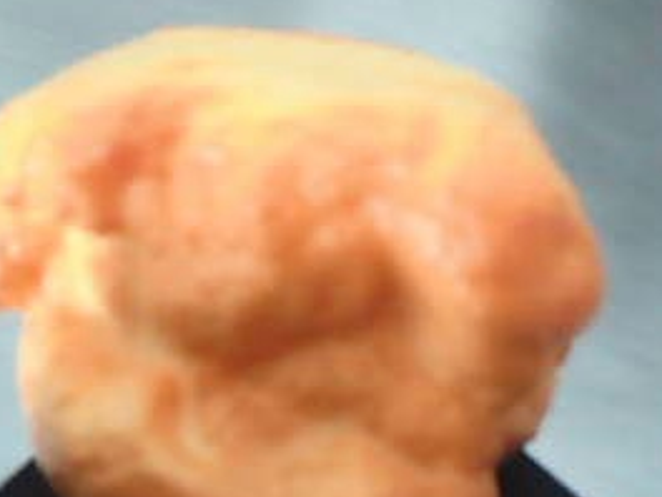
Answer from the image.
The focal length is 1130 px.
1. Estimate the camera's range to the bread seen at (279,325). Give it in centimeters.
7.9 cm
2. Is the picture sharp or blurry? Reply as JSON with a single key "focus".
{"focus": "blurry"}
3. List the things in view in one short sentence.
A lumpy golden-orange item, dark shapes in the two bottom corners and a grey-blue background.
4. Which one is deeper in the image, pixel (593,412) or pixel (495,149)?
pixel (593,412)
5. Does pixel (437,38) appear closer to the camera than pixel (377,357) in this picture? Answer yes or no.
no
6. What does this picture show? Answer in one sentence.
It is a close-up of a lumpy, golden-orange object that looks like a piece of food, in front of a plain grey-blue background.
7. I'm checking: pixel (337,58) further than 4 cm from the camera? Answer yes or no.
yes
